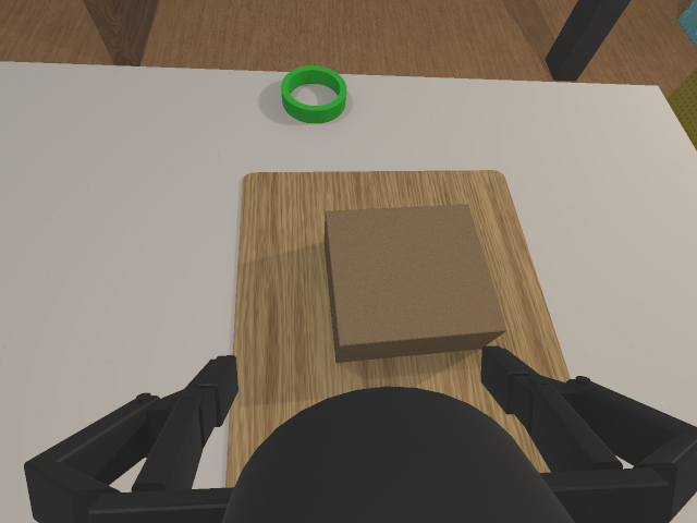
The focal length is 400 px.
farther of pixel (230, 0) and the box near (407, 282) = pixel (230, 0)
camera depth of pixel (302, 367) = 41.3 cm
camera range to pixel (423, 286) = 39.3 cm
